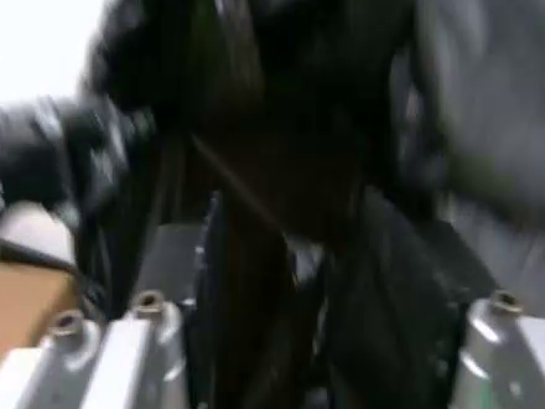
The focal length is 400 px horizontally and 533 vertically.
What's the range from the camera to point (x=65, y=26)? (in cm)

roughly 58.2 cm

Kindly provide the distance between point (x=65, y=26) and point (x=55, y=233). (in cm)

roughly 30.4 cm

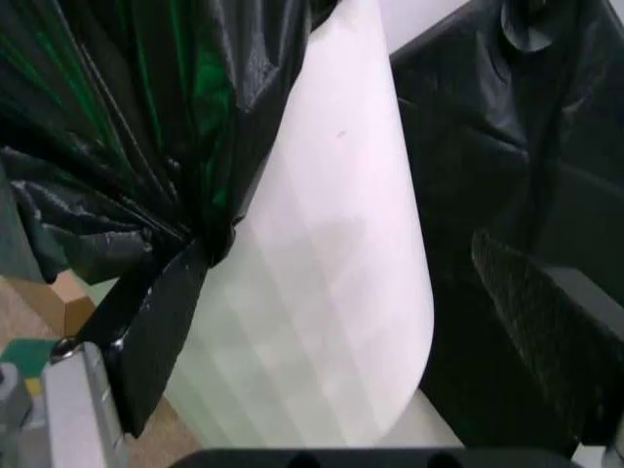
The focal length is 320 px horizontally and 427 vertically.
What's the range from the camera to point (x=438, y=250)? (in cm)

roughly 34.6 cm

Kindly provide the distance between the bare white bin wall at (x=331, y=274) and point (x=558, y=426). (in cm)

roughly 27.6 cm

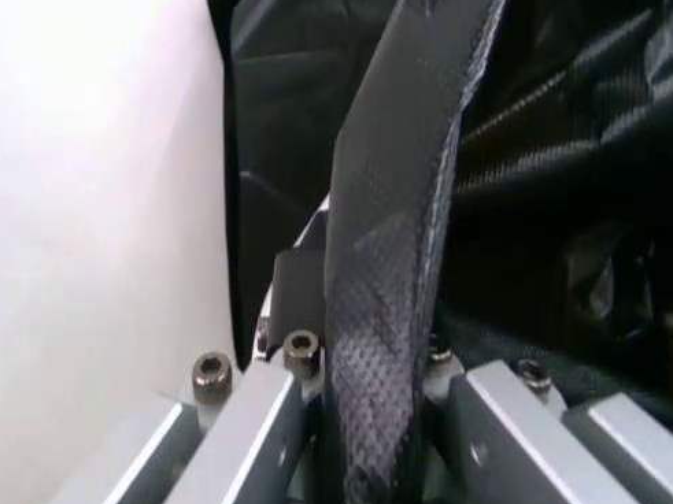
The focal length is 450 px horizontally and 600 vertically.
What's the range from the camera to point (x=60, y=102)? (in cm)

roughly 29.1 cm

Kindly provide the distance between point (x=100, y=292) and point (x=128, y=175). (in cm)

roughly 8.1 cm

